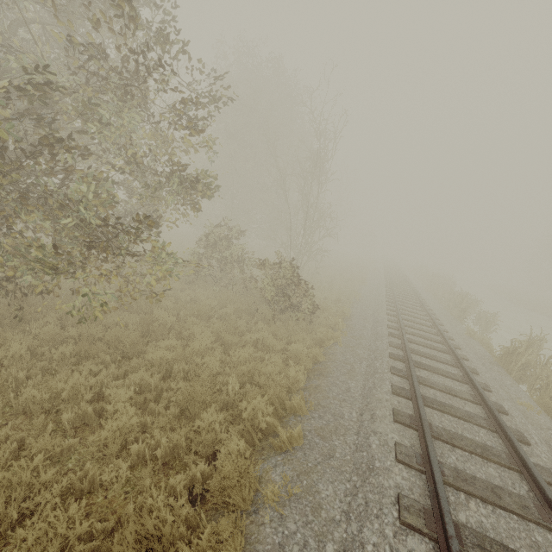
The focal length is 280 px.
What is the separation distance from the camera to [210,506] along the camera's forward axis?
11.9 ft

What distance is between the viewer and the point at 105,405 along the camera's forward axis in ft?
15.6

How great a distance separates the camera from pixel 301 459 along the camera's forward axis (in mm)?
4043

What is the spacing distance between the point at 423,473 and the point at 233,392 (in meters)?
3.39

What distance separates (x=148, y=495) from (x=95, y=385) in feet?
7.82

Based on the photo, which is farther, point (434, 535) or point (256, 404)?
point (256, 404)

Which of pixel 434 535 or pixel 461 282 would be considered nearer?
pixel 434 535

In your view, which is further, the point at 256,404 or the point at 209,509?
the point at 256,404

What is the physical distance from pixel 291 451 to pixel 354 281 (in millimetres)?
17408

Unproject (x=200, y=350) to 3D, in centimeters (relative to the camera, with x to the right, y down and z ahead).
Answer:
(-182, 180, 666)

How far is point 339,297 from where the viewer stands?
14875 millimetres

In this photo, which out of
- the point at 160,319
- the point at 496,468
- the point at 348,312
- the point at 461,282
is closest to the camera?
the point at 496,468

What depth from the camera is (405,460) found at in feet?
13.6

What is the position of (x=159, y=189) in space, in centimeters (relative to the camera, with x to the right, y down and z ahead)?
(-313, -232, 738)

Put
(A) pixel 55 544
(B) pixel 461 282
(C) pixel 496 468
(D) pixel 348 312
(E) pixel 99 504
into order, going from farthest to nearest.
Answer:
1. (B) pixel 461 282
2. (D) pixel 348 312
3. (C) pixel 496 468
4. (E) pixel 99 504
5. (A) pixel 55 544

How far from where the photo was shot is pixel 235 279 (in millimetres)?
13898

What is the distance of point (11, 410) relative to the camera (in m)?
4.39

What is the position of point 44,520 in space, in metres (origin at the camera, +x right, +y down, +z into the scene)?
(-2.48, 2.62, 2.96)

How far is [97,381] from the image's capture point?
514 cm

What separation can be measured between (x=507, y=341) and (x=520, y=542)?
1645 cm

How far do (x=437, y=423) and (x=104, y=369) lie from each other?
21.4 ft

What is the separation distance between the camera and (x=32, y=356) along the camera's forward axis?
5730 millimetres

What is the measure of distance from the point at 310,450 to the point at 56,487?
126 inches
